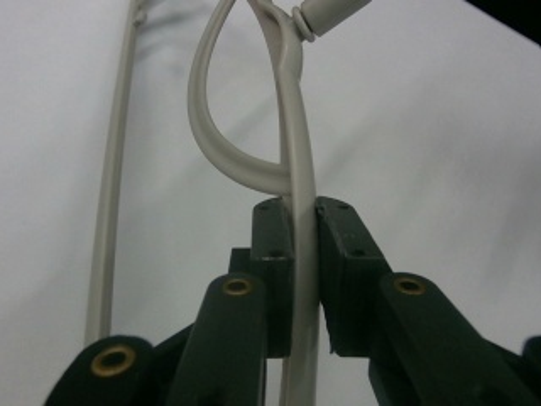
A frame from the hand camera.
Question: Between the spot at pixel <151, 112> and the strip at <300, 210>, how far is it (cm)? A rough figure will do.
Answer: 17cm

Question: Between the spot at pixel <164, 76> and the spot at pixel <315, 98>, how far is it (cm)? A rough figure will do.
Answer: 11cm

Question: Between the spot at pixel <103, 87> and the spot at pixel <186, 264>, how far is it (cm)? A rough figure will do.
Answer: 13cm

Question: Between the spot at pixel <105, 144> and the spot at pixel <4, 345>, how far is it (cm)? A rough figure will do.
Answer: 11cm

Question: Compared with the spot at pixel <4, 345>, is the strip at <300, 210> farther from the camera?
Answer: no

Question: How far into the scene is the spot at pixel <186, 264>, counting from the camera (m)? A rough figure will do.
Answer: 0.19m

